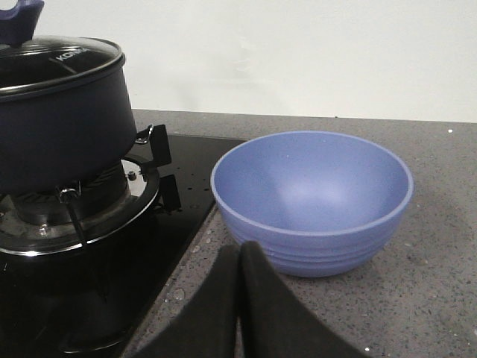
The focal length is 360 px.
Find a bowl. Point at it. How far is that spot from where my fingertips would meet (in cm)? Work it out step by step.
Where the fingertips would meet: at (243, 270), depth ≈ 11.7 cm
Bowl: at (322, 198), depth ≈ 33.9 cm
Ahead = object depth - fingertip depth = 33.9 - 11.7 = 22.2 cm
Right of the fingertips ≈ 7.5 cm
Down from the fingertips ≈ -0.7 cm
Straight-line distance = √(ahead² + right² + down²) = √(22.2² + 7.5² + (-0.7)²) = 23.4 cm
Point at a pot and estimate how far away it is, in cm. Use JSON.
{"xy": [67, 121], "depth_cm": 27.9}
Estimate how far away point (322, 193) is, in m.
0.340
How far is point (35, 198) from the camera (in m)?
0.327
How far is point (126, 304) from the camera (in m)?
0.269
